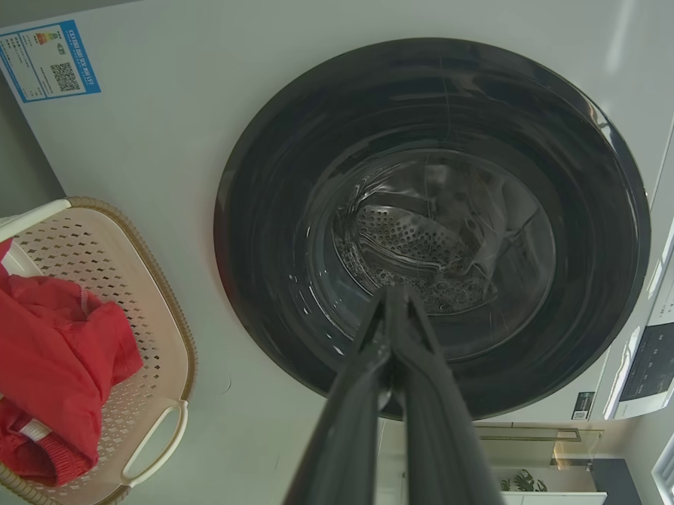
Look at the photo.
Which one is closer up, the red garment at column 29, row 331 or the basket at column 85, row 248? the red garment
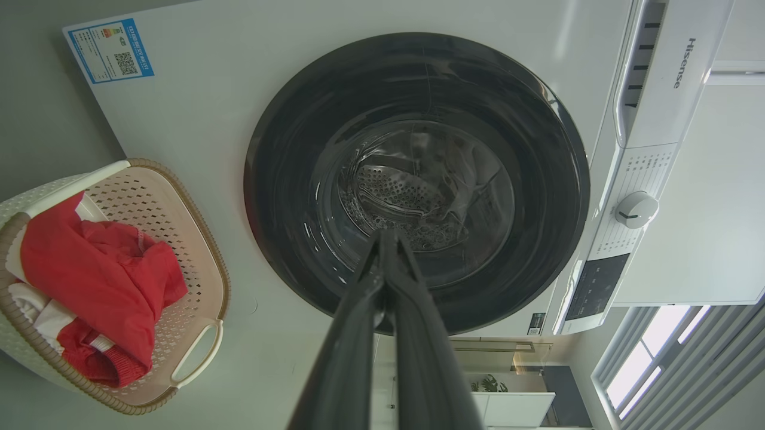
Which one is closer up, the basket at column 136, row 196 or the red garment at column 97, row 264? the red garment
